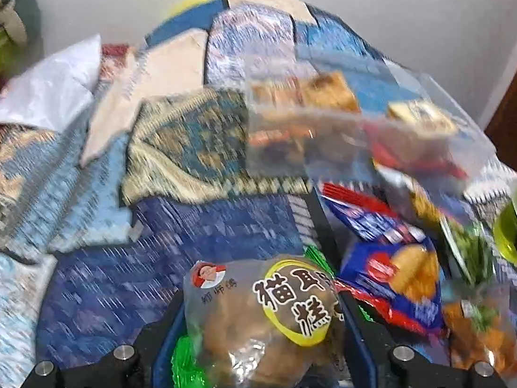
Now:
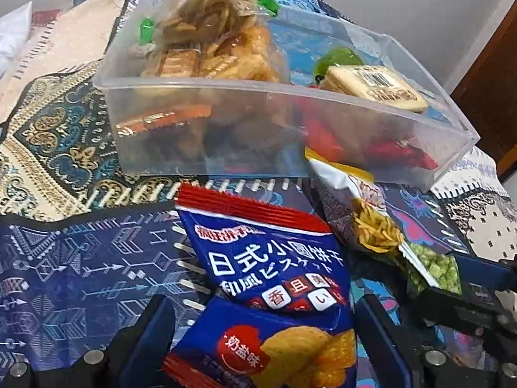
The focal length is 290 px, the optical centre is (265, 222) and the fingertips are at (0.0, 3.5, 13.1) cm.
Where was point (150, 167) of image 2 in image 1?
[265, 169]
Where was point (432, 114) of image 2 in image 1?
[461, 136]
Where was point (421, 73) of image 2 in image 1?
[451, 104]
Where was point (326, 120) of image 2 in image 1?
[386, 141]
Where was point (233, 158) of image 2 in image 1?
[318, 165]
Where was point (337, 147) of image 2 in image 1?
[393, 160]
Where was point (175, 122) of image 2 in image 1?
[287, 138]
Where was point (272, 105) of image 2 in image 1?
[354, 128]
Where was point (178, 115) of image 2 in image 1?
[290, 133]
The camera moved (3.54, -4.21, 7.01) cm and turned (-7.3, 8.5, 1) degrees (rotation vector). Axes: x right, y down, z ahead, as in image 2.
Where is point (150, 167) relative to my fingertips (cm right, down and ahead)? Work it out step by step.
Same point in image 1: (265, 169)
Lens distortion: too large to triangulate
Depth: about 16.0 cm
Right of the camera: about -6.8 cm
Down from the camera: about -3.2 cm
From the fingertips = (right, down, depth) - fingertips = (-6.8, -3.2, 16.0) - (0.0, 3.5, 13.1) = (-6.8, -6.7, 2.9) cm
Would the fingertips close on that exact spot? no
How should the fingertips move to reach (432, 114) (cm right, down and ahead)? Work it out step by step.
Same point in image 1: (461, 136)
Lens distortion: too large to triangulate
Depth: about 21.1 cm
Right of the camera: about 14.6 cm
Down from the camera: about -9.5 cm
From the fingertips = (right, down, depth) - fingertips = (14.6, -9.5, 21.1) - (0.0, 3.5, 13.1) = (14.6, -13.0, 8.0) cm
Would the fingertips close on that exact spot? no
